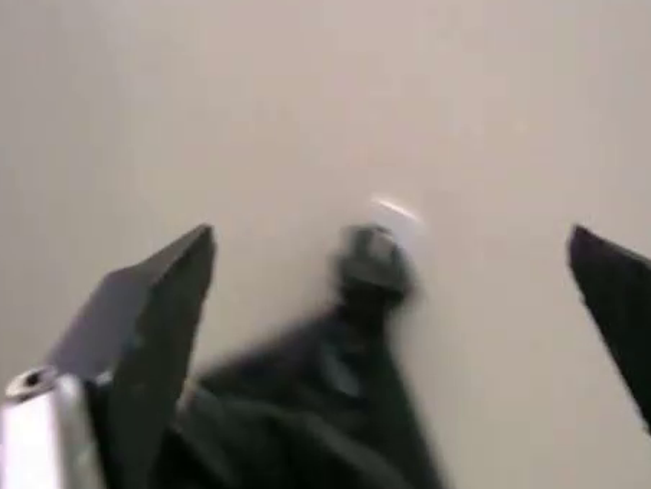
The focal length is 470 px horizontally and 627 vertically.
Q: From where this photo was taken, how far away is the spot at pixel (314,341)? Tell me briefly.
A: 18.2 inches or so.
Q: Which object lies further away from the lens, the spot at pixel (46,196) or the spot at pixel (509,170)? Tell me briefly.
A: It would be the spot at pixel (46,196).
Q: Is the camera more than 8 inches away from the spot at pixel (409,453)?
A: yes
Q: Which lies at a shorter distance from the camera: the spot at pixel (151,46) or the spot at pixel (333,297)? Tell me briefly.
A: The spot at pixel (333,297), I think.
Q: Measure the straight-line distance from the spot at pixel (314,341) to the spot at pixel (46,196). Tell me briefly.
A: Close to 14.1 inches.
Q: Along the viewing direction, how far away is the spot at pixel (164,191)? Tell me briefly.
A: Approximately 21.1 inches.
